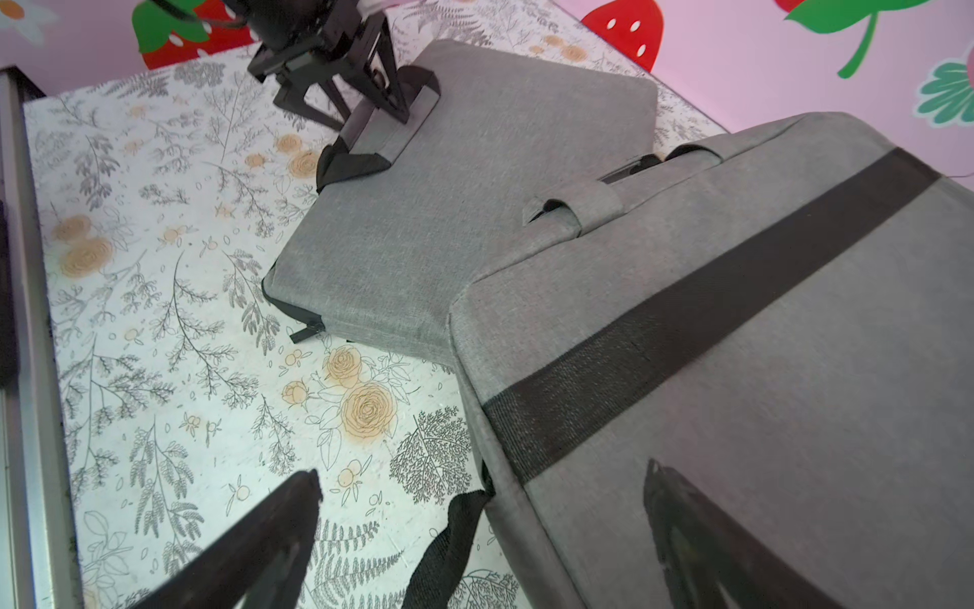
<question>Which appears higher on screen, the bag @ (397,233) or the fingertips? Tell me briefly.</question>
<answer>In the 2D image, the bag @ (397,233) appears higher than the fingertips.</answer>
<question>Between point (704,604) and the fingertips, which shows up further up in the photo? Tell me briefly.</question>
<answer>The fingertips are further up in the photo.</answer>
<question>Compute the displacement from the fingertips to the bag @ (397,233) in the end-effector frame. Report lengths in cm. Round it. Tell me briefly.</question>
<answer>To get to the bag @ (397,233): 7cm left, 1cm up and 22cm forward.</answer>
